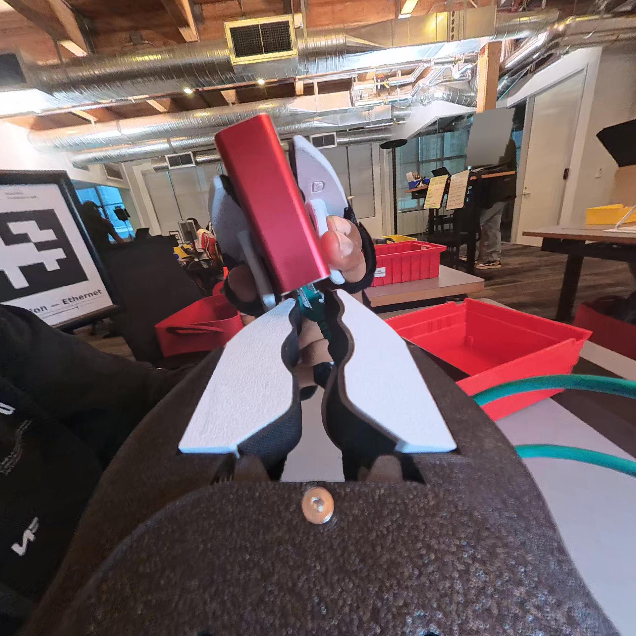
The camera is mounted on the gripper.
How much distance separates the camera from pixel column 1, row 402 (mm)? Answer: 242 millimetres
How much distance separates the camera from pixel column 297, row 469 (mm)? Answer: 347 millimetres
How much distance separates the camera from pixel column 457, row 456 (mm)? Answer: 61 millimetres
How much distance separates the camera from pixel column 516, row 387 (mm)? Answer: 109 millimetres
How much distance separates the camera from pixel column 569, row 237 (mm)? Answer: 1605 millimetres
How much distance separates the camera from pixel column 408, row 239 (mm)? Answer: 1222 millimetres
